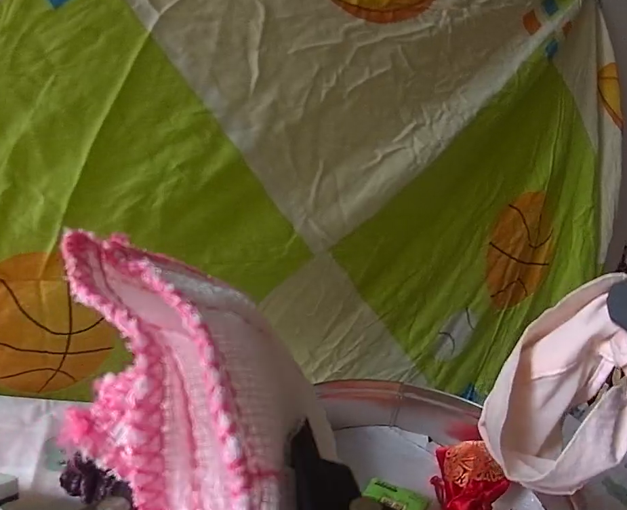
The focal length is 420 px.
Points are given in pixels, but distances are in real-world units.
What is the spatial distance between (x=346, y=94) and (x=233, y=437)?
337mm

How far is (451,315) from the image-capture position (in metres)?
0.491

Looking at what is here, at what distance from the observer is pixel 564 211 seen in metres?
0.534

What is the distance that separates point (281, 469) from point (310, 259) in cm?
30.9

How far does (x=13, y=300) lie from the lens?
27.2cm

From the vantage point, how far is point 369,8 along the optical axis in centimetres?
34.9

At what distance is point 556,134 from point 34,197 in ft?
2.047

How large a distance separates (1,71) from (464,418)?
1.713ft

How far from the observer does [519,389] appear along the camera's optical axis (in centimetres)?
17.2

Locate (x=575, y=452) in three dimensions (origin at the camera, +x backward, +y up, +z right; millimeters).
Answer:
(-125, -68, 106)

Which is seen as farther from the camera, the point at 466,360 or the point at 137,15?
the point at 466,360

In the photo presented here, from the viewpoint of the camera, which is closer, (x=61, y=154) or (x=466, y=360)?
(x=61, y=154)

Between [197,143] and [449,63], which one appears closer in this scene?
[197,143]

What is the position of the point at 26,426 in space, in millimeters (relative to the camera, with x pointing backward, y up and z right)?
(-278, -146, -252)

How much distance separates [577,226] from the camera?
21.18 inches

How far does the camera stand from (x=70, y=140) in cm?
26.7

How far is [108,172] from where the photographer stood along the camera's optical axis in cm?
28.5

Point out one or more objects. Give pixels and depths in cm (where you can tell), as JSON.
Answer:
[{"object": "red pouch", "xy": [469, 486], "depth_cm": 28.3}, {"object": "green packet", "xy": [394, 496]}, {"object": "patterned sheet", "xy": [184, 100], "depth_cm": 29.9}]
